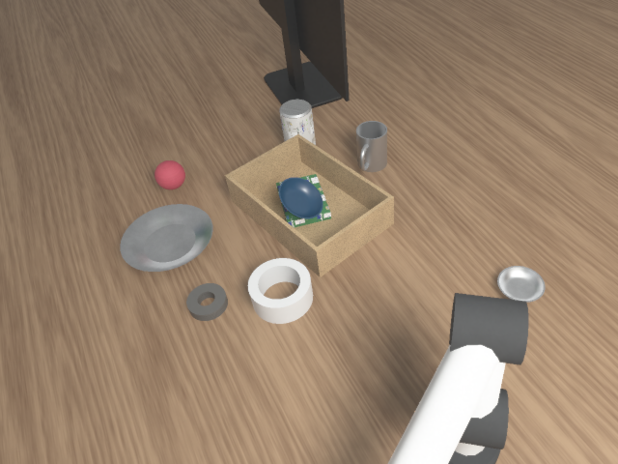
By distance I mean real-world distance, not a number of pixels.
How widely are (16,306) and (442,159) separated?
3.051 feet

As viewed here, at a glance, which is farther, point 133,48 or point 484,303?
point 133,48

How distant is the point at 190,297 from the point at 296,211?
270mm

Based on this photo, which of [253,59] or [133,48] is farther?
[133,48]

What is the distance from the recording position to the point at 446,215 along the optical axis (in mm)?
1085

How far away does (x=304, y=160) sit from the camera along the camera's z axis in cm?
123.2

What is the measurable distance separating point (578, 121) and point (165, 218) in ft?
3.266

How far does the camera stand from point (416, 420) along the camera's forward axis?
593 millimetres

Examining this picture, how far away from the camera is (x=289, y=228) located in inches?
39.35

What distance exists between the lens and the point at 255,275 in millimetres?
964

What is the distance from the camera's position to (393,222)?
3.545 ft

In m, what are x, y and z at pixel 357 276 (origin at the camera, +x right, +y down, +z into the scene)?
(0.092, 0.085, 0.998)

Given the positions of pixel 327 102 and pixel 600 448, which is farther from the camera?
pixel 327 102

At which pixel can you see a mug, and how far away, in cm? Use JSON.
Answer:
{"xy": [372, 147], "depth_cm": 115.0}

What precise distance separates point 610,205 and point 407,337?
533 millimetres

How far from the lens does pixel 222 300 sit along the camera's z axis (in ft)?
3.185

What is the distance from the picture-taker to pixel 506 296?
91.4cm

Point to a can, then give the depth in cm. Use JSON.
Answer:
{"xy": [297, 120], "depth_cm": 119.8}

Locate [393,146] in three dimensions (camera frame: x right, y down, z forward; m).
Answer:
(0.202, -0.204, 1.258)
